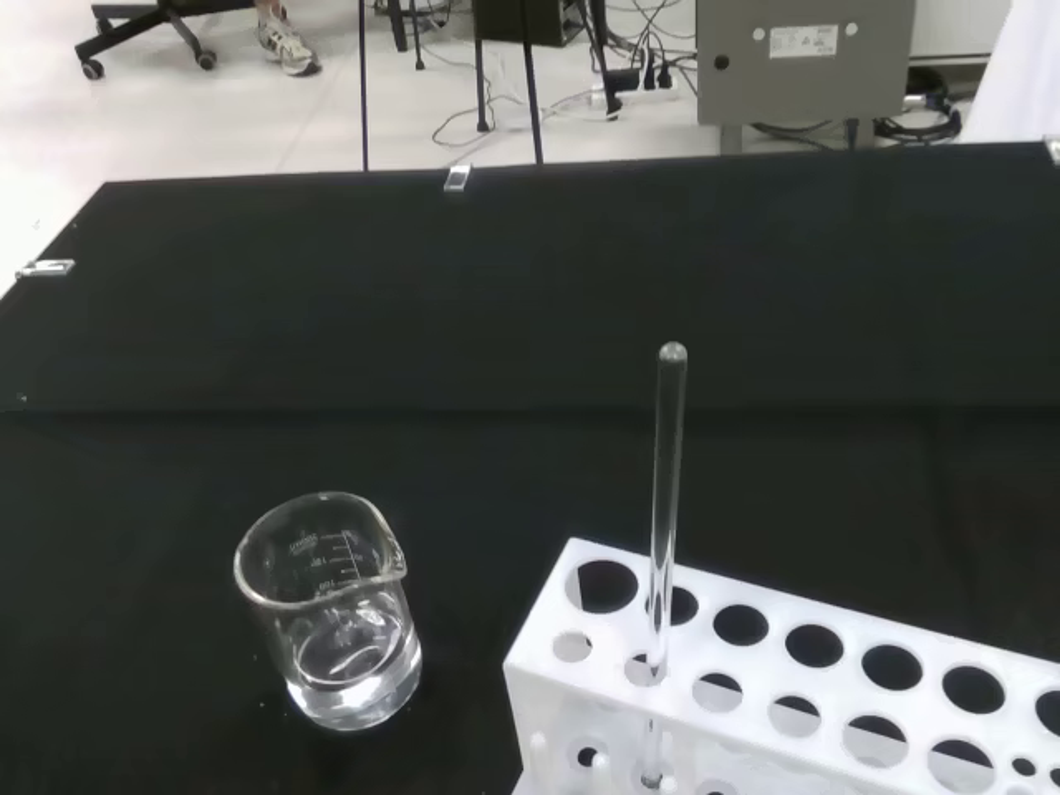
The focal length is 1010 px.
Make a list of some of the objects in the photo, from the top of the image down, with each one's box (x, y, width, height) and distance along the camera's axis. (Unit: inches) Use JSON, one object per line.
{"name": "gray electrical box", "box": [697, 0, 219, 126], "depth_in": 89.0}
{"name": "white power strip", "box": [590, 78, 91, 31], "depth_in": 108.2}
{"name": "metal table clip", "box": [444, 166, 28, 26], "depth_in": 35.6}
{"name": "metal table clip", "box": [15, 260, 61, 18], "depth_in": 33.9}
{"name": "glass stirring rod", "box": [641, 343, 46, 447], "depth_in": 11.0}
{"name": "glass beaker", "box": [234, 492, 187, 238], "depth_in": 19.6}
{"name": "white test tube rack", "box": [504, 538, 556, 257], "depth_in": 14.9}

